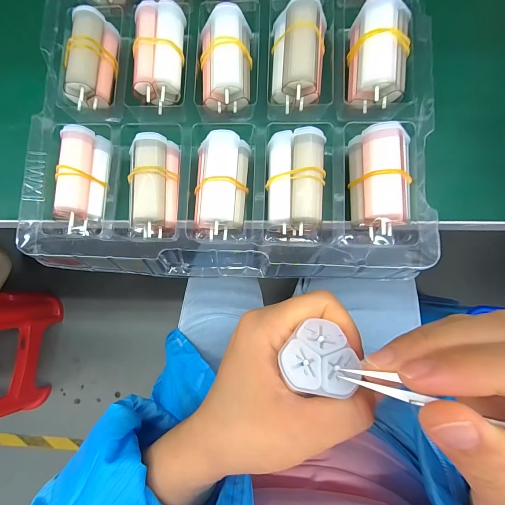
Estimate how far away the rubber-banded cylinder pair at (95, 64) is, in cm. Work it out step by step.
Edge pixels: (89, 5), (80, 110)
True size ~ 8.1 cm
Size in pixels = sqrt((89 - 80)**2 + (110 - 5)**2) = 105 px
Focal length ~ 280 px
Depth = focal length * true size / size in pixels = 280 * 8.1 / 105 = 21.6 cm
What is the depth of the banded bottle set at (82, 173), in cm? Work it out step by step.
Edge pixels: (81, 125), (68, 234)
True size ~ 8.1 cm
Size in pixels = sqrt((81 - 68)**2 + (234 - 125)**2) = 110 px
Depth = focal length * true size / size in pixels = 280 * 8.1 / 110 = 20.6 cm
